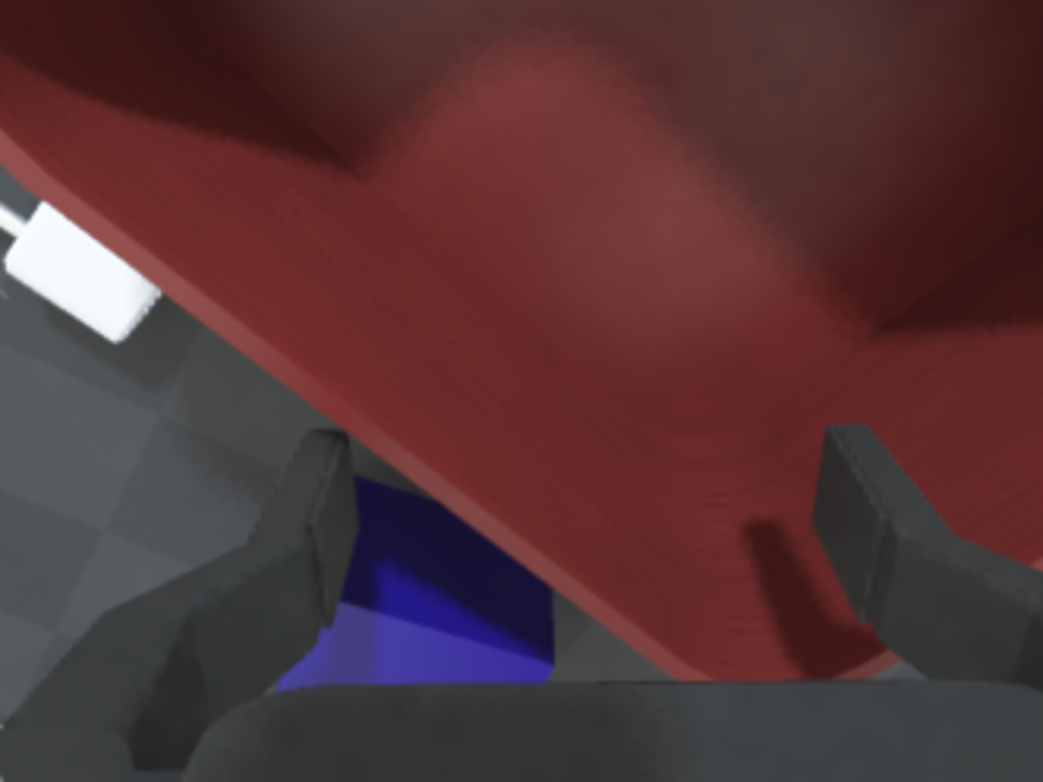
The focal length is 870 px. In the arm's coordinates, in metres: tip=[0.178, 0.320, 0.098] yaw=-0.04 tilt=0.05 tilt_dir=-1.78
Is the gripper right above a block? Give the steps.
Block: at (430, 603)
Spot straight below the gripper: (568, 295)
Gap right in the image ≈ -0.034 m
Gap up in the image ≈ -0.066 m
Image right, in the arm's axes = (cos(yaw), sin(yaw)) = (cos(-0.04), sin(-0.04)) = (0.999, -0.040)
Image up, in the arm's axes = (-sin(yaw), cos(yaw)) = (0.040, 0.999)
Move = gap right · image right + gap up · image up = -0.034 · (0.999, -0.040) + (-0.066) · (0.040, 0.999) = (-0.037, -0.065) m
New position = tip + move = (0.178, 0.320) + (-0.037, -0.065) = (0.141, 0.255) m
Length of the move = √((-0.037)² + (-0.065)²) = 0.075 m
Lined up (within 0.02 m)? 0.075 ≥ 0.02, so no
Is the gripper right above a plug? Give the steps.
Plug: at (67, 266)
Spot straight below the gripper: (568, 295)
Gap right in the image ≈ -0.110 m
Gap up in the image ≈ 0.017 m
Image right, in the arm's axes = (cos(yaw), sin(yaw)) = (cos(-0.04), sin(-0.04)) = (0.999, -0.040)
Image up, in the arm's axes = (-sin(yaw), cos(yaw)) = (0.040, 0.999)
Move = gap right · image right + gap up · image up = -0.110 · (0.999, -0.040) + 0.017 · (0.040, 0.999) = (-0.109, 0.021) m
New position = tip + move = (0.178, 0.320) + (-0.109, 0.021) = (0.069, 0.341) m
Length of the move = √((-0.109)² + 0.021²) = 0.111 m
Lined up (within 0.02 m)? 0.111 ≥ 0.02, so no
